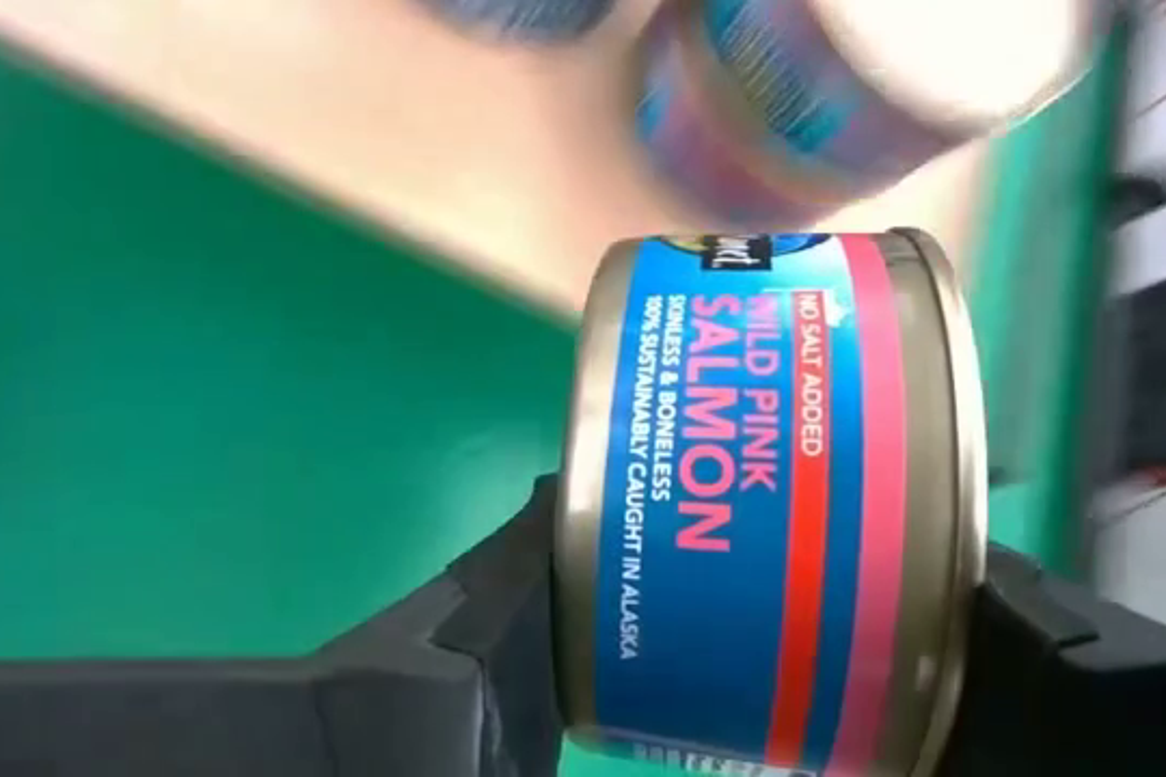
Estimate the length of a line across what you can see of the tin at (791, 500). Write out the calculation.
True size: about 4.5 cm
Opposite edges: (561, 494), (982, 506)
Size in pixels = sqrt((982 - 561)^2 + (506 - 494)^2) = 421 px
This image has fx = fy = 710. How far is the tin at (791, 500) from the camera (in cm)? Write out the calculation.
Distance from the camera = focal length * true size / size in pixels = 710 * 4.5 / 421 = 7.6 cm
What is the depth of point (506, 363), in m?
0.336
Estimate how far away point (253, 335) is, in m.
0.291
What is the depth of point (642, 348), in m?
0.081
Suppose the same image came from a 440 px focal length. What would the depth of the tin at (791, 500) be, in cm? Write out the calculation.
Distance from the camera = focal length * true size / size in pixels = 440 * 4.5 / 421 = 4.7 cm
